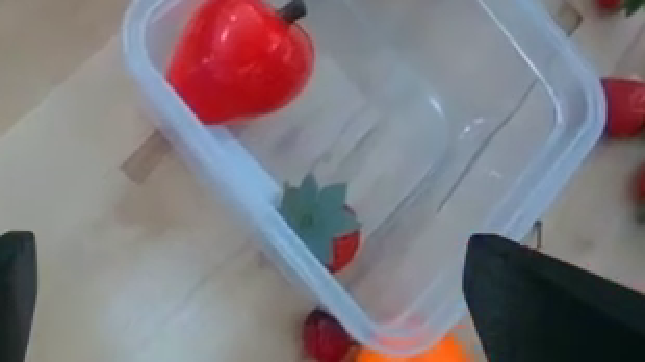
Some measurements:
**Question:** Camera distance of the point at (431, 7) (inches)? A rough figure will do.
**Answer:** I'd say 15 in.

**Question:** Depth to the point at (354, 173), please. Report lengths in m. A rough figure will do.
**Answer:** 0.34 m or so.

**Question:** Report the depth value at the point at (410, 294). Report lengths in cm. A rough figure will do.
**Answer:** It's about 34 cm away.

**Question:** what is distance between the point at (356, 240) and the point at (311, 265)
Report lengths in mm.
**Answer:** The distance is about 68 mm.

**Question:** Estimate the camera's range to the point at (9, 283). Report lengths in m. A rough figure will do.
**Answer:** About 0.09 m from the camera.

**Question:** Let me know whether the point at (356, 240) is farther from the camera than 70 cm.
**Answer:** no

